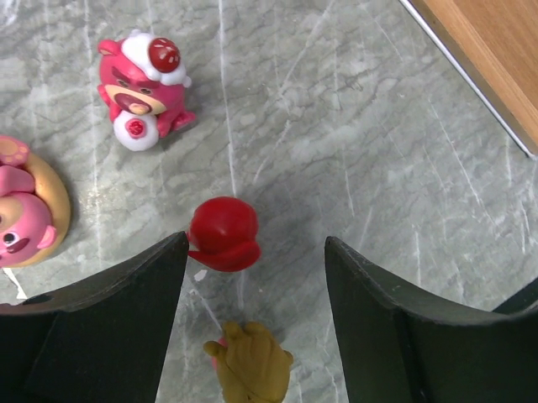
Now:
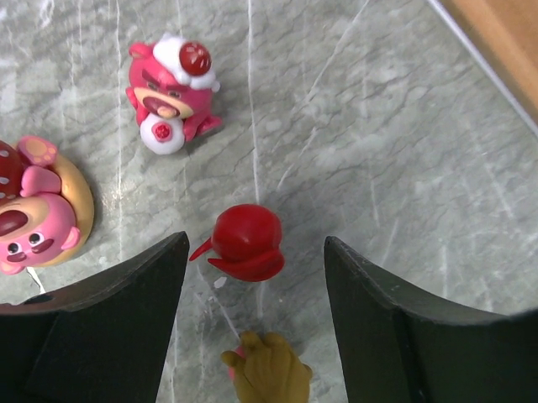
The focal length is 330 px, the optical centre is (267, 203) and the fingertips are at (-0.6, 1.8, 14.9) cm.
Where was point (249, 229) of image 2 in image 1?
[227, 222]
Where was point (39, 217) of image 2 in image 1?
[13, 216]
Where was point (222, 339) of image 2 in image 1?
[204, 330]
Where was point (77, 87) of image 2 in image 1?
[48, 85]
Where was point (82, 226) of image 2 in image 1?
[58, 224]
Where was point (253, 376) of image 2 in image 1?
[234, 364]
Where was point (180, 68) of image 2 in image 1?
[149, 64]
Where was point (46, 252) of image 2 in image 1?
[22, 251]
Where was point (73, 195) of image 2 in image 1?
[48, 193]
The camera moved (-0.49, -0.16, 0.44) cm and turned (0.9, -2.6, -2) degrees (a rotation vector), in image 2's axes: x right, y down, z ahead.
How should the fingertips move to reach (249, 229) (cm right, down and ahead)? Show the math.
In image 1: (227, 222)
Lens distortion: small
Without the rotation = (227, 222) rotated by (-0.9, 2.6, 2) degrees = (241, 226)
Shift in x = 241 - 249 = -8 px, too small to triangulate
Estimated depth ≈ 14.9 cm
Right of the camera = (x - centre x) * depth / focal length = (249 - 267) * 14.9 / 330 = -0.8 cm
Down from the camera = (y - centre y) * depth / focal length = (229 - 203) * 14.9 / 330 = 1.2 cm
Offset = (right, down, depth) - fingertips = (-0.8, 1.2, 14.9) - (-0.6, 1.8, 14.9) = (-0.2, -0.6, 0.0) cm
Would closing now pinch that exact spot? yes
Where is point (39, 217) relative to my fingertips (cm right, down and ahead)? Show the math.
In image 1: (13, 216)
Lens distortion: small
Without the rotation = (13, 216) rotated by (-0.9, 2.6, 2) degrees = (36, 212)
Shift in y = 212 - 217 = -5 px, too small to triangulate
Estimated depth ≈ 14.0 cm
Right of the camera = (x - centre x) * depth / focal length = (39 - 267) * 14.0 / 330 = -9.7 cm
Down from the camera = (y - centre y) * depth / focal length = (217 - 203) * 14.0 / 330 = 0.6 cm
Offset = (right, down, depth) - fingertips = (-9.7, 0.6, 14.0) - (-0.6, 1.8, 14.9) = (-9.1, -1.2, -0.9) cm
Would closing now pinch that exact spot? no
